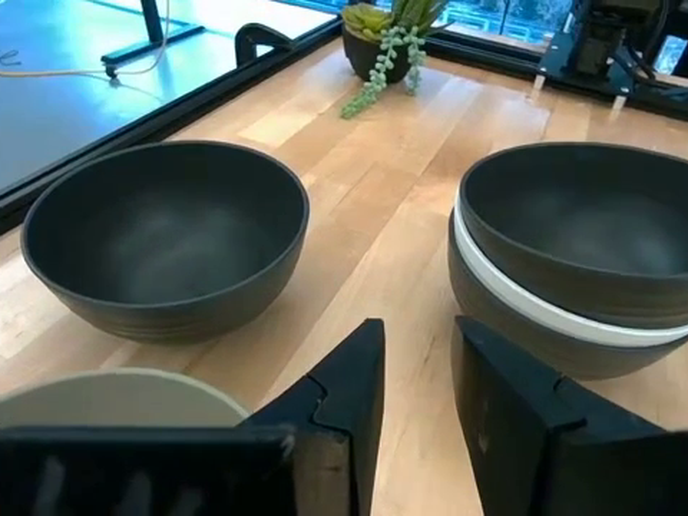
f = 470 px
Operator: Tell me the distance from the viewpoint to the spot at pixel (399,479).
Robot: 23.1 cm
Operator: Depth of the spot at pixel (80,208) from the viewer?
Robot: 28.6 cm
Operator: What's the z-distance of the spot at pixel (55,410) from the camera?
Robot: 21.0 cm
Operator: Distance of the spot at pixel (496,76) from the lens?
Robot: 62.6 cm
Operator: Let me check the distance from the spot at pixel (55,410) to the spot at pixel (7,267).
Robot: 16.4 cm
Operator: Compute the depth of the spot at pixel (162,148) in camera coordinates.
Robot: 31.5 cm
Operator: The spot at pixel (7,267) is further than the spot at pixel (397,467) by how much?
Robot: 9.0 cm
